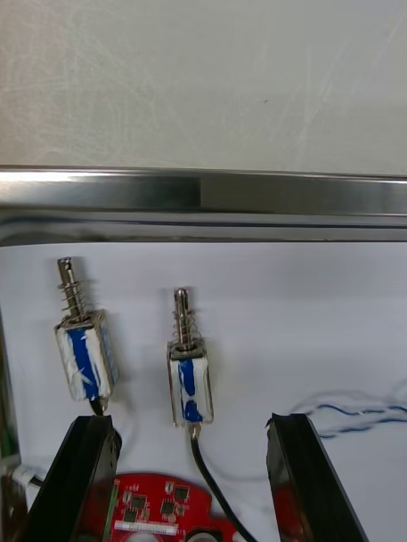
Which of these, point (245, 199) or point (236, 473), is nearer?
point (245, 199)

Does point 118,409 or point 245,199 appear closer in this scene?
point 245,199

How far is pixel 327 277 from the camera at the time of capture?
144 millimetres

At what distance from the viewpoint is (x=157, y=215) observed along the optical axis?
10.6cm

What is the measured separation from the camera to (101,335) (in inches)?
5.11

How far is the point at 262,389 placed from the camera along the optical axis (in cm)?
15.3

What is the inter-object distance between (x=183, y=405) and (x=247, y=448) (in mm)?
45

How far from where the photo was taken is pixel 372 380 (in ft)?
0.52

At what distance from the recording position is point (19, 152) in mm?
119

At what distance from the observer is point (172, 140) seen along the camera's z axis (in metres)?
0.12

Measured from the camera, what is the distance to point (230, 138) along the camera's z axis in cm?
12.6

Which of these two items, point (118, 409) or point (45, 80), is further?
point (118, 409)

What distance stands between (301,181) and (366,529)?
7.27 inches

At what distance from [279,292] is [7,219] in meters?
0.10

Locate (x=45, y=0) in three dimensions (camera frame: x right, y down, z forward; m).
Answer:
(-0.051, -0.088, 0.108)

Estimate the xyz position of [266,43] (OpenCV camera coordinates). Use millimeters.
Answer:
(22, -80, 119)

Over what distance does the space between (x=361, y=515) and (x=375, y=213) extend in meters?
0.16

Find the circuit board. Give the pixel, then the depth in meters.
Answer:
[163,514], 0.160 meters
